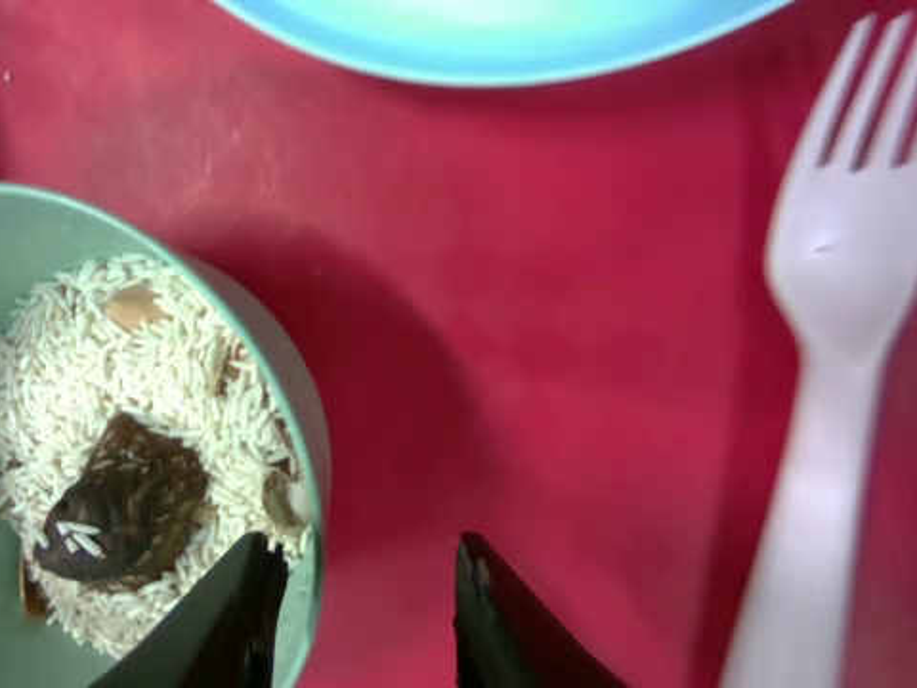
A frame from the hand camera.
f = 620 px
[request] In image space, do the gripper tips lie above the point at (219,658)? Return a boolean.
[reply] True.
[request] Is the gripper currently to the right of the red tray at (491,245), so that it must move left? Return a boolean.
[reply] false
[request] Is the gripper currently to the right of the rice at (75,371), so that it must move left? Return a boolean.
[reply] true
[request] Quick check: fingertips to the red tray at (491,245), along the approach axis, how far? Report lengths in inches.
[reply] The approach depth from the fingertips to the red tray at (491,245) is about 2.3 inches.
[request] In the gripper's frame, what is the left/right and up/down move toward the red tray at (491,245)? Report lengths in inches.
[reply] Aligning the claw with the red tray at (491,245) in gripper coordinates takes 1.1 inches to the right and 1.3 inches up.
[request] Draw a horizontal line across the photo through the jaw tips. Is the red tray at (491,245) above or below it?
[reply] The red tray at (491,245) appears above the jaw tips in the photo.
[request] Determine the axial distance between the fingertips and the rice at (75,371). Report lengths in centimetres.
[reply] The gripper's remaining advance to be level with the rice at (75,371) is 5.6 centimetres.
